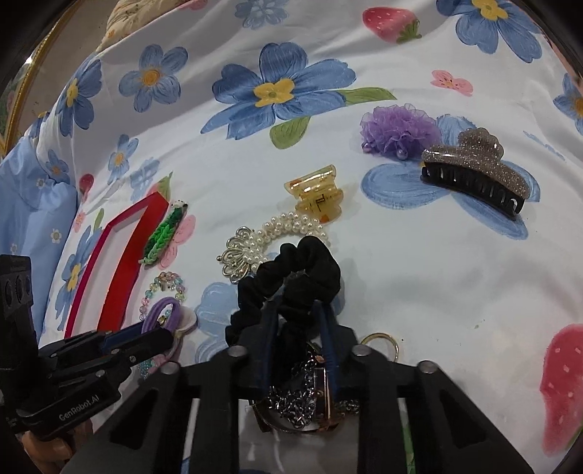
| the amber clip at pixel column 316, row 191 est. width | 4 centimeters. |
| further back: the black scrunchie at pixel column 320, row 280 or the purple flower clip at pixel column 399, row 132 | The purple flower clip. |
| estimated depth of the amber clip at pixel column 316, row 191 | 16 centimeters. |
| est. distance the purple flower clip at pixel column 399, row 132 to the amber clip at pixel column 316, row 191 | 10 centimeters. |
